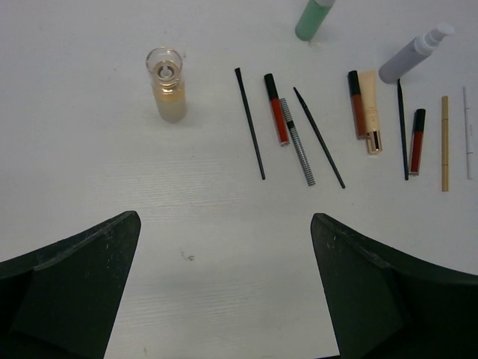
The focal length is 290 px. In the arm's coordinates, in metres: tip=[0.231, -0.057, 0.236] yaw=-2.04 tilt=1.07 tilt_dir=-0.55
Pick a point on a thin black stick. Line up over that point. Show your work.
Thin black stick: pixel (237, 70)
Where the gripper would land: (204, 230)
Offset right in the image: about 0.039 m
Offset up in the image: about 0.222 m
Image right, in the arm's axes = (cos(yaw), sin(yaw)) = (cos(-2.04), sin(-2.04)) = (-0.452, -0.892)
Image up, in the arm's axes = (-sin(yaw), cos(yaw)) = (0.892, -0.452)
Move = offset right * image right + offset up * image up = 0.039 * (-0.452, -0.892) + 0.222 * (0.892, -0.452) = (0.180, -0.135) m
New position = tip + move = (0.231, -0.057) + (0.180, -0.135) = (0.411, -0.192) m
Length of the move = sqrt(0.180^2 + (-0.135)^2) = 0.225 m
Lined up before moving (within 0.02 m)? 0.225 >= 0.02, so no
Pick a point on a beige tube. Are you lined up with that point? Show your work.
Beige tube: pixel (367, 80)
Where the gripper would land: (204, 230)
Offset right in the image: about 0.233 m
Offset up in the image: about 0.221 m
Image right, in the arm's axes = (cos(yaw), sin(yaw)) = (cos(-2.04), sin(-2.04)) = (-0.452, -0.892)
Image up, in the arm's axes = (-sin(yaw), cos(yaw)) = (0.892, -0.452)
Move = offset right * image right + offset up * image up = 0.233 * (-0.452, -0.892) + 0.221 * (0.892, -0.452) = (0.092, -0.308) m
New position = tip + move = (0.231, -0.057) + (0.092, -0.308) = (0.323, -0.365) m
Length of the move = sqrt(0.092^2 + (-0.308)^2) = 0.321 m
Lined up (within 0.02 m)? 0.321 >= 0.02, so no
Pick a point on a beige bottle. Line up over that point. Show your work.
Beige bottle: pixel (163, 60)
Where the gripper would land: (204, 230)
Offset right in the image: about -0.049 m
Offset up in the image: about 0.157 m
Image right, in the arm's axes = (cos(yaw), sin(yaw)) = (cos(-2.04), sin(-2.04)) = (-0.452, -0.892)
Image up, in the arm's axes = (-sin(yaw), cos(yaw)) = (0.892, -0.452)
Move = offset right * image right + offset up * image up = -0.049 * (-0.452, -0.892) + 0.157 * (0.892, -0.452) = (0.162, -0.027) m
New position = tip + move = (0.231, -0.057) + (0.162, -0.027) = (0.393, -0.084) m
Length of the move = sqrt(0.162^2 + (-0.027)^2) = 0.164 m
Lined up before moving (within 0.02 m)? 0.164 >= 0.02, so no
